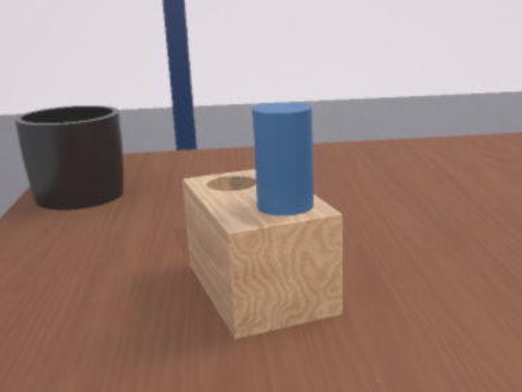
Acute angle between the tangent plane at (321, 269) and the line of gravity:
0°
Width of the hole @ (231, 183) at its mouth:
2.4 cm
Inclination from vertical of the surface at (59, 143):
1°
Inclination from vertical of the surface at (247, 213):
90°
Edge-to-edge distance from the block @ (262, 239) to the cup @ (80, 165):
11.7 cm
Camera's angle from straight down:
72°
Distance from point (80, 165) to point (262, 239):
19.7 cm
